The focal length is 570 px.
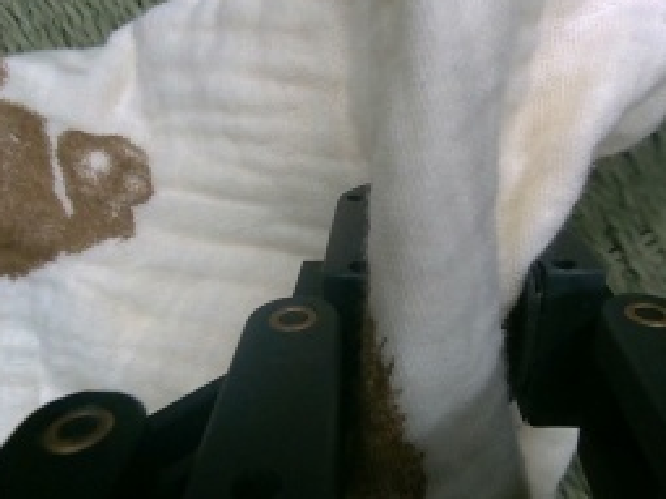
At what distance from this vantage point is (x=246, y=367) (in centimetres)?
6.9

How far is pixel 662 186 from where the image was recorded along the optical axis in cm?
12.9

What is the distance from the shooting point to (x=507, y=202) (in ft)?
0.284

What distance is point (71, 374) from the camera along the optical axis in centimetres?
11.7

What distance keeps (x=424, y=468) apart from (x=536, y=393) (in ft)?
0.067

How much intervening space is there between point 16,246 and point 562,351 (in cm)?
10.6

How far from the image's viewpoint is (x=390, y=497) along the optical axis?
77 millimetres

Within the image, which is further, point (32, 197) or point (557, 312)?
point (32, 197)

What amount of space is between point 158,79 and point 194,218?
29 millimetres

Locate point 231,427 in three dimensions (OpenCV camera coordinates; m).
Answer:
(-0.010, 0.018, 0.060)

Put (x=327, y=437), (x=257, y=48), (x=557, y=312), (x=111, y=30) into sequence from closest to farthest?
(x=327, y=437), (x=557, y=312), (x=257, y=48), (x=111, y=30)

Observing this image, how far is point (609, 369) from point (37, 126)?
0.119 metres

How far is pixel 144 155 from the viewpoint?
12.1cm

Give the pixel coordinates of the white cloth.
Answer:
(238,121)

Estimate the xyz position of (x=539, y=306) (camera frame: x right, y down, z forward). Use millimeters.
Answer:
(30, 8, 79)

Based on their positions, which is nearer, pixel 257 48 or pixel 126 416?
pixel 126 416

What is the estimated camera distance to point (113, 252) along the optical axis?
12.6 cm

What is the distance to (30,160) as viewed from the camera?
5.03 inches
